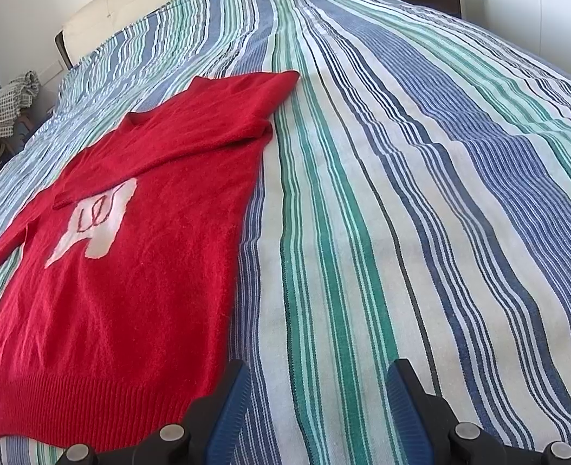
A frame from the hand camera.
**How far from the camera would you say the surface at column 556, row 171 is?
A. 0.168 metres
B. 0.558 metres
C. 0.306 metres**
A. 0.168 metres

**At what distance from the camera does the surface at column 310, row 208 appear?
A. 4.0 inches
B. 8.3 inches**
B. 8.3 inches

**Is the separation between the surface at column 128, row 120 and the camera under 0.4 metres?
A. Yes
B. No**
B. No

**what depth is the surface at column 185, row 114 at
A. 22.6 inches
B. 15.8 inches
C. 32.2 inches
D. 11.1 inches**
B. 15.8 inches

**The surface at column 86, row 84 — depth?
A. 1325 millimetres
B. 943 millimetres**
A. 1325 millimetres

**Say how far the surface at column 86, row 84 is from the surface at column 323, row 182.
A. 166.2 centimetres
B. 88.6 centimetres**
A. 166.2 centimetres

